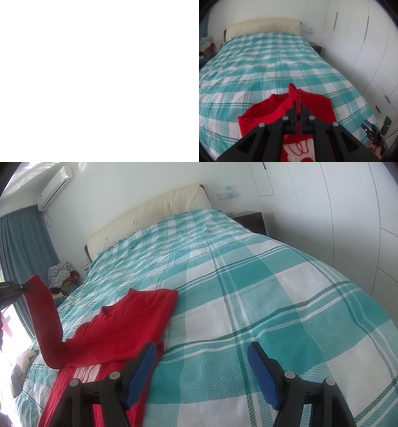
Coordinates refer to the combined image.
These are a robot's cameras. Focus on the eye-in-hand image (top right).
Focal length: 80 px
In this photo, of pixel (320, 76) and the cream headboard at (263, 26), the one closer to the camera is pixel (320, 76).
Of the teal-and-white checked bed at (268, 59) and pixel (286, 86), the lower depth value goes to pixel (286, 86).
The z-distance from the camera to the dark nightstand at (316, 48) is 1459 mm.
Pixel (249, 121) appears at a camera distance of 225 mm.
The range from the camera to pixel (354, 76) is 1018 mm.
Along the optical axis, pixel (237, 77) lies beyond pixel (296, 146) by 212 mm.
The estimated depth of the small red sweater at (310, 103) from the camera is 341 mm.
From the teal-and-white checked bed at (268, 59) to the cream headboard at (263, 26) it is 951 mm.
